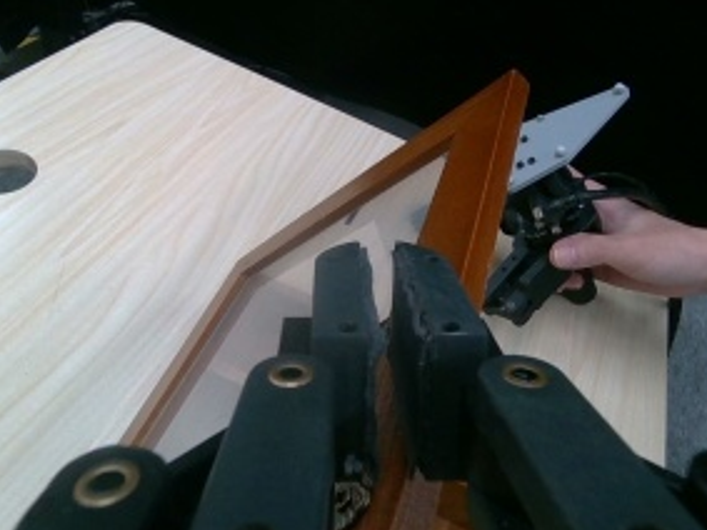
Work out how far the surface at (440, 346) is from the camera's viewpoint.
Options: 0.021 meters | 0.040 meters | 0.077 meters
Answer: 0.077 meters
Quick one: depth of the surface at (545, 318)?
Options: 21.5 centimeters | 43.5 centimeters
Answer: 43.5 centimeters
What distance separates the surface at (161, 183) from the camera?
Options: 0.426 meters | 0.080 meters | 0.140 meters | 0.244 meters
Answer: 0.426 meters
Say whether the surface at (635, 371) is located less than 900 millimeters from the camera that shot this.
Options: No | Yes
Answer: Yes
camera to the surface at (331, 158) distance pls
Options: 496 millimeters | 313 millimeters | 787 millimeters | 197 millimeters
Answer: 496 millimeters
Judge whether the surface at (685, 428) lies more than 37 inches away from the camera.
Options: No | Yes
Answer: Yes
